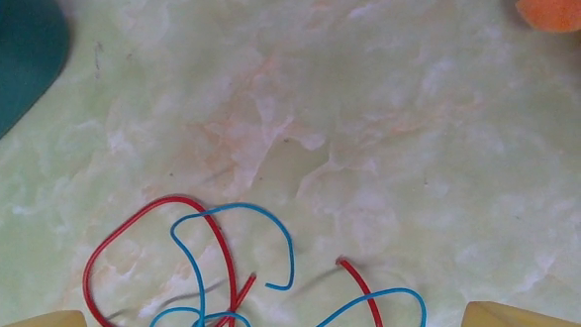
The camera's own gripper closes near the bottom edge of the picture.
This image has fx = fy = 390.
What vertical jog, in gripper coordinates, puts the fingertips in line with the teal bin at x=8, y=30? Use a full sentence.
In the gripper's frame, the vertical correction needed to align with the teal bin at x=8, y=30 is 58mm up.
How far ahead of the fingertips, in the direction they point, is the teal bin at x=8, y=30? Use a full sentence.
The axial distance from the jaws to the teal bin at x=8, y=30 is 139mm.
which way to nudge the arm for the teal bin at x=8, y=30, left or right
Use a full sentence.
With respect to the fingers, the teal bin at x=8, y=30 is located on the left.
